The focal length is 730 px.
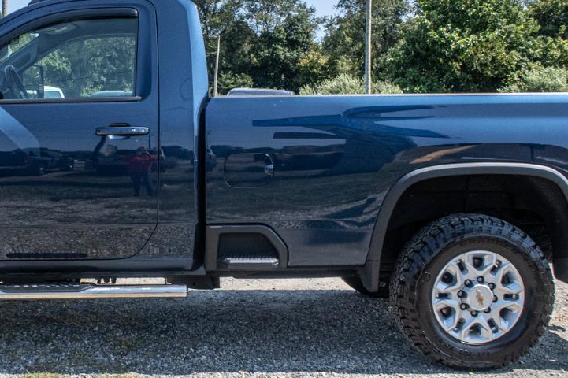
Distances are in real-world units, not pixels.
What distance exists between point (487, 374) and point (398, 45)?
34289 mm

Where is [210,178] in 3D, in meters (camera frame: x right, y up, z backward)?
(-0.40, 0.06, -3.99)

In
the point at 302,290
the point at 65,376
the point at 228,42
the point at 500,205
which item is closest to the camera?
the point at 65,376

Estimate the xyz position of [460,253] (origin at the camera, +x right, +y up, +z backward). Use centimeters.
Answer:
(94, -35, -422)

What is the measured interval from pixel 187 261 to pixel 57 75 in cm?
129

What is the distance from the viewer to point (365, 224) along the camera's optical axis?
418cm

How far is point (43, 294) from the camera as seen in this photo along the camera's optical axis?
12.5 feet

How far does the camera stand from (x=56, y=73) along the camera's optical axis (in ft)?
13.2

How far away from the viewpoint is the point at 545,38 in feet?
118

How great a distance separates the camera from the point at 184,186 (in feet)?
13.0

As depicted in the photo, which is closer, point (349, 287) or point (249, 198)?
point (249, 198)

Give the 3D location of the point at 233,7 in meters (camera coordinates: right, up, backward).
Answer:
(-4.98, 17.74, -71.23)

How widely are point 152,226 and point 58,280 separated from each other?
668 mm

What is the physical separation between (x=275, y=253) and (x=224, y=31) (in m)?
68.0

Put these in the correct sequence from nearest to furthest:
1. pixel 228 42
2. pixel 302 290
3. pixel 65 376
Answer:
pixel 65 376
pixel 302 290
pixel 228 42

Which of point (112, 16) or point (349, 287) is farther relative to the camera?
point (349, 287)

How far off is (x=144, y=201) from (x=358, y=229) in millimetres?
1189

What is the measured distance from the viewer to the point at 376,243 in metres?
4.22

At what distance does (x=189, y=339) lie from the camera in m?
4.65

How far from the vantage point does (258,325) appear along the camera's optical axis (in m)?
5.07

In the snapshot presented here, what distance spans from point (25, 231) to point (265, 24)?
68.5 meters

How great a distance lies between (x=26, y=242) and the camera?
3907mm

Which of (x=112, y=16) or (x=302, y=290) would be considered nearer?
(x=112, y=16)
